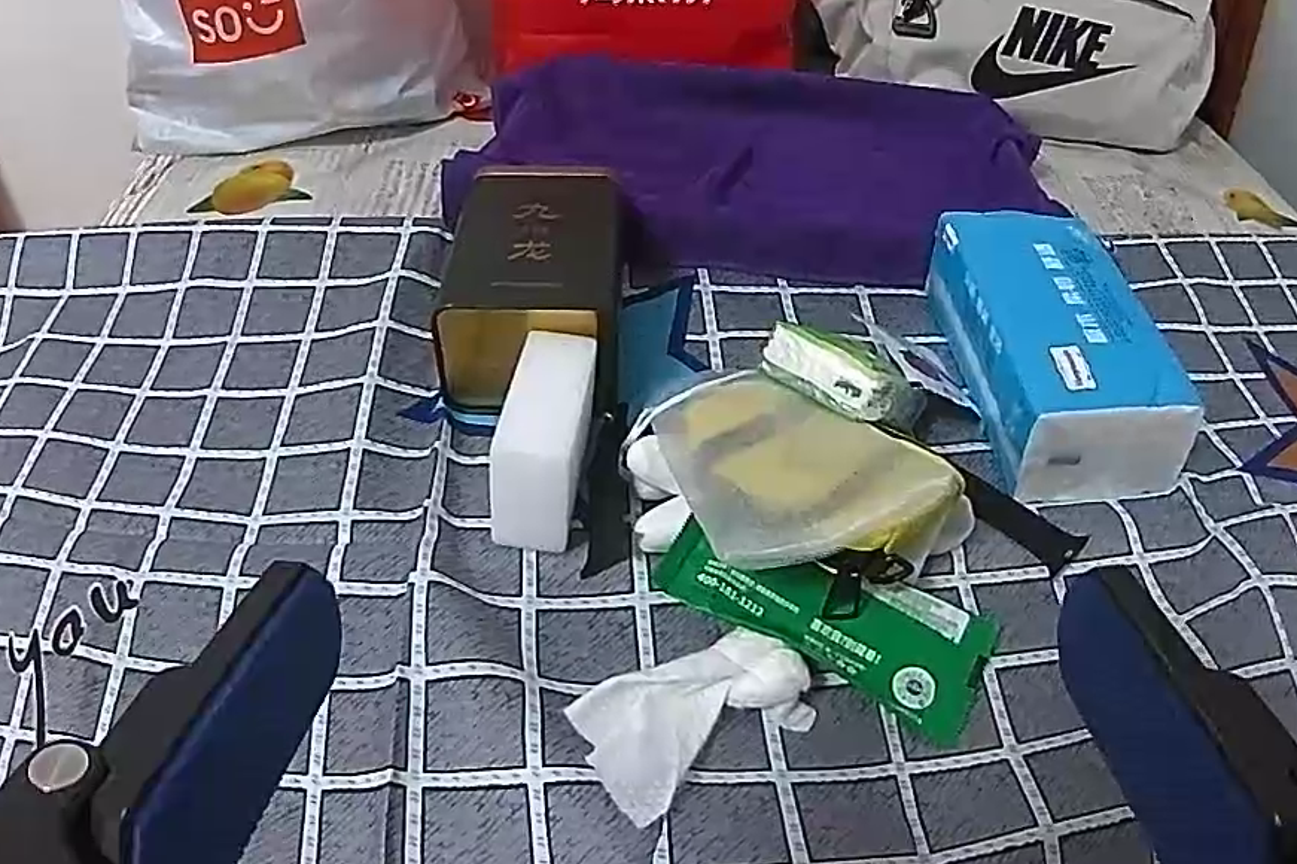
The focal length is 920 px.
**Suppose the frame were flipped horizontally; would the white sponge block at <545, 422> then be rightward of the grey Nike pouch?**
yes

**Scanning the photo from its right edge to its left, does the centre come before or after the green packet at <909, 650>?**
after

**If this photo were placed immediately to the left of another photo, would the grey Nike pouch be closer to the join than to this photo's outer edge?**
yes

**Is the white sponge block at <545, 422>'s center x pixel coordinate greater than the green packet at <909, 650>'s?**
no

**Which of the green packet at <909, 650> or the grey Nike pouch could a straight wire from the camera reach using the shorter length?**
the green packet

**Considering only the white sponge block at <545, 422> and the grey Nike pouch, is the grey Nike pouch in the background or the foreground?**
the background

